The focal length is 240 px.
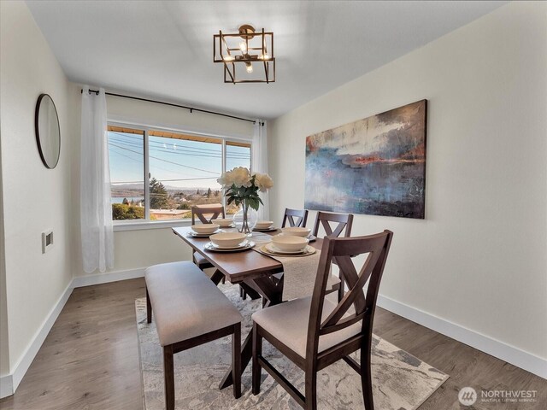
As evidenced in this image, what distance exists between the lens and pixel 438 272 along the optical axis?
1.98 m

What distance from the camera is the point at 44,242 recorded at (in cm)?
190

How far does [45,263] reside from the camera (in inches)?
77.2

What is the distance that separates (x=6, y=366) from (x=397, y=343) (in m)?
2.46

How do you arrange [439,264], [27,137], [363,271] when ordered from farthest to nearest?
[439,264]
[27,137]
[363,271]

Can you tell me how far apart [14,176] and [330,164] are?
2674 mm

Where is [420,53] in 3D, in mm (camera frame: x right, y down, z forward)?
(1249, -1285, 2062)

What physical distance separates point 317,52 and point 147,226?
2.86 meters

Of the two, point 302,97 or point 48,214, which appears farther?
point 302,97

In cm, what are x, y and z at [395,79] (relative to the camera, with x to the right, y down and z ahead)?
(113, -117, 226)

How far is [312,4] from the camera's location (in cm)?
160

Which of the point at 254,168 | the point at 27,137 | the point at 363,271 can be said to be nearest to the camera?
the point at 363,271

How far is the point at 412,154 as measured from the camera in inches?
82.3

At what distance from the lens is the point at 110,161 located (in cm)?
307

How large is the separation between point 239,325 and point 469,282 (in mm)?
1702

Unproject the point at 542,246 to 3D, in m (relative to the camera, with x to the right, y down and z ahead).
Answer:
(1.64, 0.25, 1.49)

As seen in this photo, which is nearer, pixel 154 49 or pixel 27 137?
pixel 27 137

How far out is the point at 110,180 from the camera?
3012 mm

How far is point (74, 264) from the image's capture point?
112 inches

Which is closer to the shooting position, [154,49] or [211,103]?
[154,49]

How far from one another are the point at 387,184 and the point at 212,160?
102 inches

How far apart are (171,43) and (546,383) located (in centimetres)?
347

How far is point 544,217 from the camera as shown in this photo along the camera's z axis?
57.9 inches
